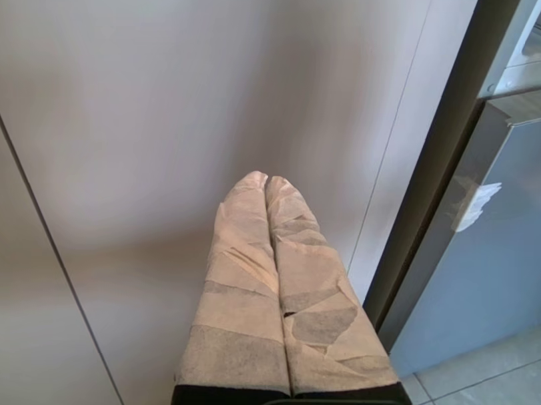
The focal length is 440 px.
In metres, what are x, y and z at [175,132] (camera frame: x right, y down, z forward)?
(-0.104, -0.076, 0.463)

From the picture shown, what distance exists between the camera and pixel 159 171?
48.8cm

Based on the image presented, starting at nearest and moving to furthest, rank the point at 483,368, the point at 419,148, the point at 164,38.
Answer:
1. the point at 164,38
2. the point at 419,148
3. the point at 483,368

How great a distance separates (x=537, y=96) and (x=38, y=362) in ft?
2.652

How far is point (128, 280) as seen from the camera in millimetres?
592

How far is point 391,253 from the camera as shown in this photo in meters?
0.853

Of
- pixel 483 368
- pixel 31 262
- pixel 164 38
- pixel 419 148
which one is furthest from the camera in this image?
pixel 483 368

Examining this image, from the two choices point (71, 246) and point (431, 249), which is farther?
point (431, 249)

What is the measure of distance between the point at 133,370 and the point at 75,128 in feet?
1.725

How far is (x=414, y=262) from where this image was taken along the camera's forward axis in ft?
2.621

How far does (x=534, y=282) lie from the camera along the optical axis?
39.18 inches

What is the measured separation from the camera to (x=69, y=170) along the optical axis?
0.437 meters

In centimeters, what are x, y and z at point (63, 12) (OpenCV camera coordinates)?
(-16.8, -15.4, 34.0)

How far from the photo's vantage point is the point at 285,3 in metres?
0.419

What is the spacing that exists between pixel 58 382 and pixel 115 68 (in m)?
0.566

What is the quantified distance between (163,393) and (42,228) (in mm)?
558

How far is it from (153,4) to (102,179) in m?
0.191

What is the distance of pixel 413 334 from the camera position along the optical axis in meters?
0.933

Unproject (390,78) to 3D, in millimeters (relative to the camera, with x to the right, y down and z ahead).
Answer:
(139, -148, 541)

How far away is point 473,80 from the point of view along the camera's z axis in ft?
1.952

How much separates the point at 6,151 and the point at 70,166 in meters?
0.061

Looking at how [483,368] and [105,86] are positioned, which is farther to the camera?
[483,368]

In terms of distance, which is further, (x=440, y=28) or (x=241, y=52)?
(x=440, y=28)
